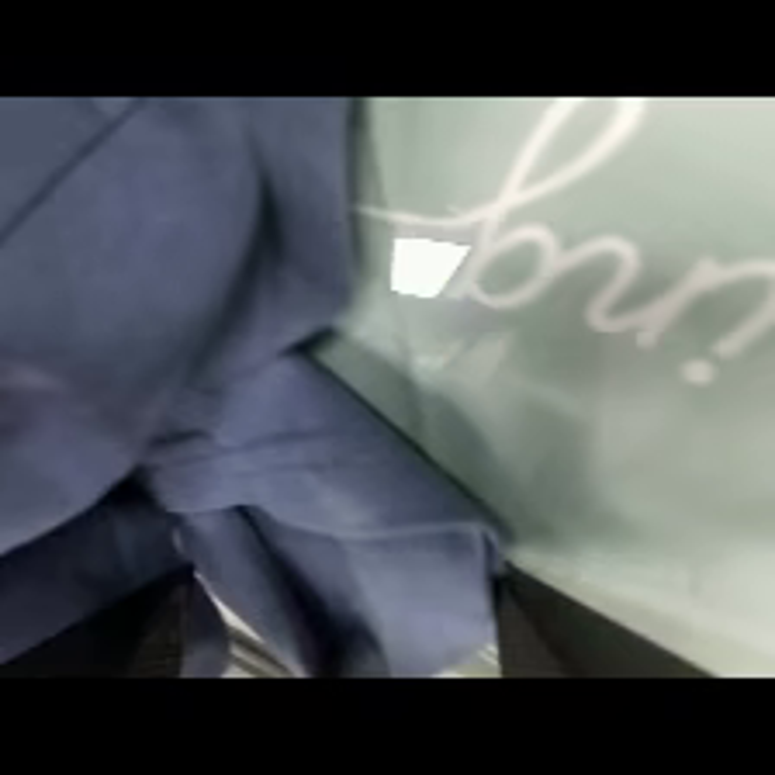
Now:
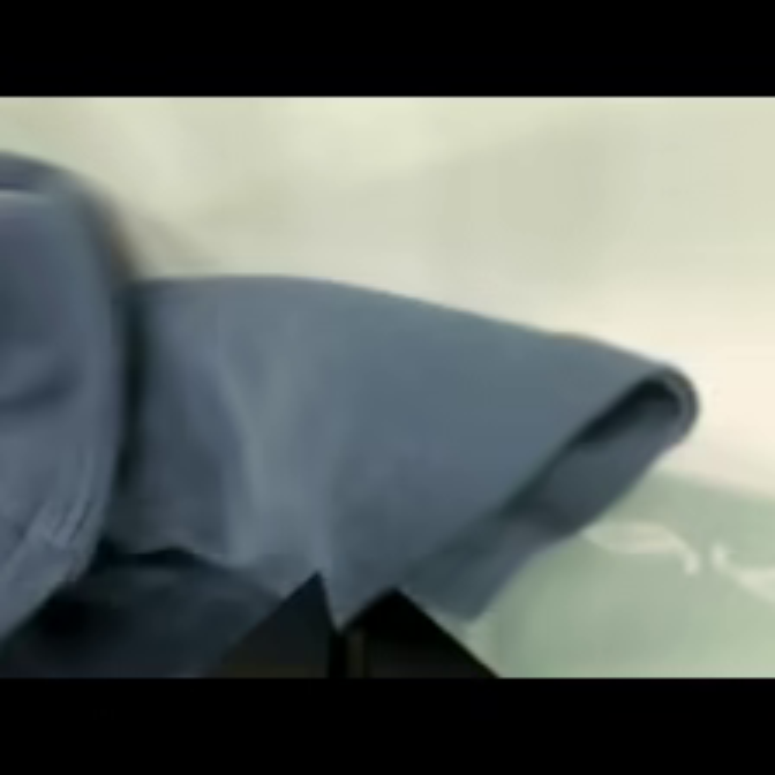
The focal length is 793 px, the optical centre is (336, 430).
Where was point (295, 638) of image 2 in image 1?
on the gripper
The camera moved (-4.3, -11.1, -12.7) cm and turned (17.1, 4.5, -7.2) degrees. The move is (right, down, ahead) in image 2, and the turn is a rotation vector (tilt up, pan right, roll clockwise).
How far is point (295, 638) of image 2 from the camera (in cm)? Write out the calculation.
Same point in image 1: it moves with the camera, so can't triangulate
Depth by eye ≈ 14.6 cm
